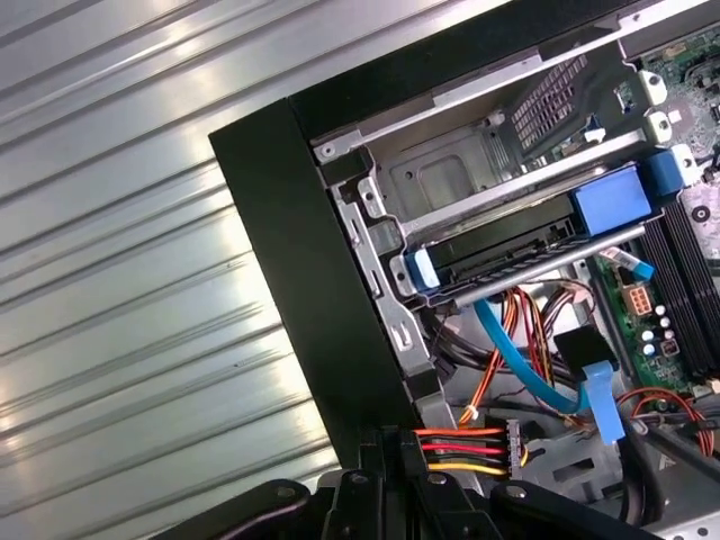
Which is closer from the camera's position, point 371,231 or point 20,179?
point 371,231

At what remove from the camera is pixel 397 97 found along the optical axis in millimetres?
170

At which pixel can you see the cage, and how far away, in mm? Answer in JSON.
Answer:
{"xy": [450, 181], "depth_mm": 337}

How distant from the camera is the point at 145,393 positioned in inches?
14.16

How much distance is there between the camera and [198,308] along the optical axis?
35.6 cm

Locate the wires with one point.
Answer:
[457,448]

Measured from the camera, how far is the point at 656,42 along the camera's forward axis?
0.309 metres

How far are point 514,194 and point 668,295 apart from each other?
7.90 inches

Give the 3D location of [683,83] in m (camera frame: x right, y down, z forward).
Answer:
(0.228, -0.136, 0.310)

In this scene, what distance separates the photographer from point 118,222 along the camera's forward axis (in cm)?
35.8

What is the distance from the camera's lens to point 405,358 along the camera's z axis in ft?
0.582

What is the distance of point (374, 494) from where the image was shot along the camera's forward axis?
10.2cm

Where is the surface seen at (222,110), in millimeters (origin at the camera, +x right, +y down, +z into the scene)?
(-109, -131, 350)

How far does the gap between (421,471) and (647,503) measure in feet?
0.598

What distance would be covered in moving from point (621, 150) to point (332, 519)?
0.595ft

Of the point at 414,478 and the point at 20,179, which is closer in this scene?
the point at 414,478

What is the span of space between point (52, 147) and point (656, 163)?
41.7cm

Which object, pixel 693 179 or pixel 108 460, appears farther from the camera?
pixel 108 460

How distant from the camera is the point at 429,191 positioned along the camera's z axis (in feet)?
1.108
